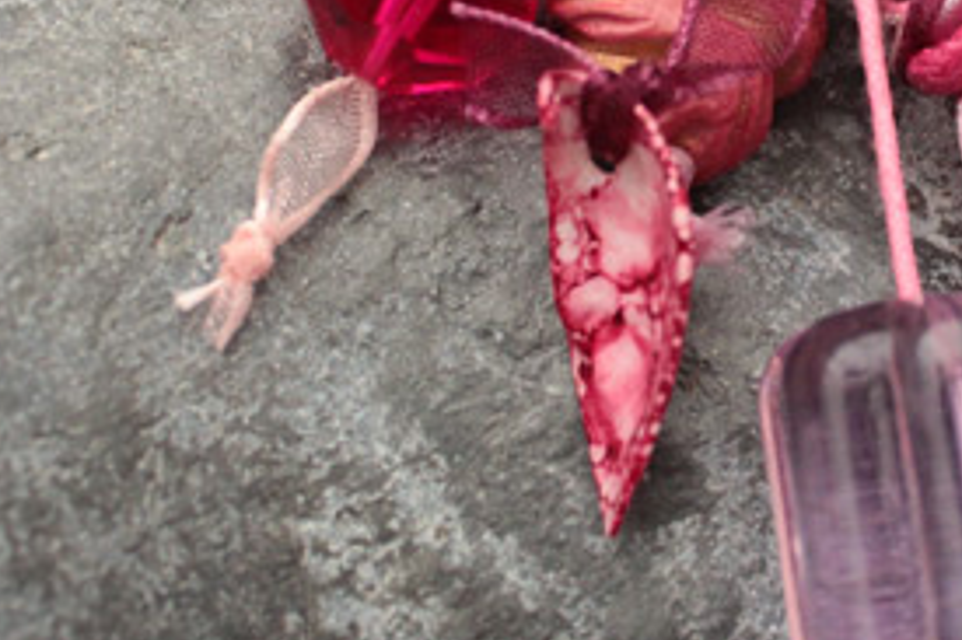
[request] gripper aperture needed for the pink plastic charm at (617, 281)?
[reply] About 0.7 cm
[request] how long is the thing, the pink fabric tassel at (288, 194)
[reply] About 1.5 cm
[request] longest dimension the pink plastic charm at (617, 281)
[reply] About 2.3 cm
